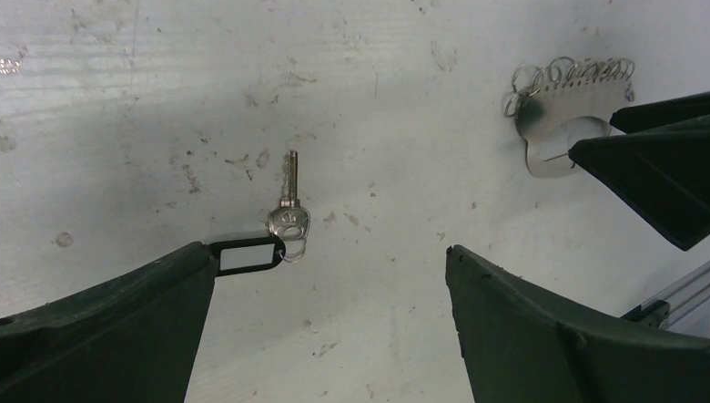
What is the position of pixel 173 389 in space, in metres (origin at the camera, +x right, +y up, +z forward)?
(-0.053, -0.055, 0.112)

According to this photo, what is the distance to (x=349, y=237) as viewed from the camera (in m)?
0.251

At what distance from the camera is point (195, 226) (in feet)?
0.659

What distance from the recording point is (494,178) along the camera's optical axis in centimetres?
31.0

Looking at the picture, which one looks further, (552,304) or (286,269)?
(286,269)

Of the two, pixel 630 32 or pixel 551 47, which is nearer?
pixel 551 47

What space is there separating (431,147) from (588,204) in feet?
0.695

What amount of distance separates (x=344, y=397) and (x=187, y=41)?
0.243 metres

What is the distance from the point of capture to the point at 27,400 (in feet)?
0.199

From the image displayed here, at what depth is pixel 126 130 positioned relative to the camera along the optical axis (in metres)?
0.177

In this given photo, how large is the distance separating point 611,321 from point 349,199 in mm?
177

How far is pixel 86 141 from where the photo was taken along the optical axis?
0.558 ft

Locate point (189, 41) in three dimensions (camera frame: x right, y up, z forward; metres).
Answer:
(-0.079, 0.076, 0.184)

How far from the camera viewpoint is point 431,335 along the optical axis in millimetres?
308

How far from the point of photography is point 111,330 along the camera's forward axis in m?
0.082

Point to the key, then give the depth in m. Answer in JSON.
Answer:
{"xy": [289, 201], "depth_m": 0.225}

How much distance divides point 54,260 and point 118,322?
0.395 feet

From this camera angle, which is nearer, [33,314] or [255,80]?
[33,314]
